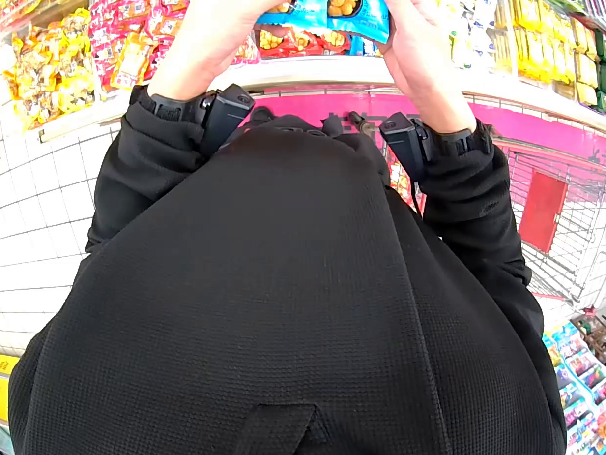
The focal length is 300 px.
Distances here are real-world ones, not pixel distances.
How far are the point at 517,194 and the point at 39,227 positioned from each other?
8.033 ft

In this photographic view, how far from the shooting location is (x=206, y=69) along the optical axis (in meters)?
0.206

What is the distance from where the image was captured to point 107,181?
235 millimetres

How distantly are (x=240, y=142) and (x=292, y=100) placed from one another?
1050 millimetres

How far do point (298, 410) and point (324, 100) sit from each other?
1342mm

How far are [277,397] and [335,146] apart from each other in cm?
26.5

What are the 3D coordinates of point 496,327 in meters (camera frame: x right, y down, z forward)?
(0.142, 0.068, 0.178)

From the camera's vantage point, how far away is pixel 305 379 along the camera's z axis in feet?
0.435

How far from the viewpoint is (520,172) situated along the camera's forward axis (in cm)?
91.1

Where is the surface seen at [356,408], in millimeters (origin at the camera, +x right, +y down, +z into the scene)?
(26, 82, 119)

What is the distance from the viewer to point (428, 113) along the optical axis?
0.787ft

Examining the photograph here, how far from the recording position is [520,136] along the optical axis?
4.655 feet

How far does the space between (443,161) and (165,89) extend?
0.817 ft

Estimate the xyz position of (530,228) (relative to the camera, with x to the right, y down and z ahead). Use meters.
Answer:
(0.840, -0.017, 0.880)

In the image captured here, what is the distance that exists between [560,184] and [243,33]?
3.664 feet

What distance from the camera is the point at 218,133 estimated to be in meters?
0.254

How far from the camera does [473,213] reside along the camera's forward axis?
258 millimetres

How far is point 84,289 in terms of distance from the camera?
5.69 inches
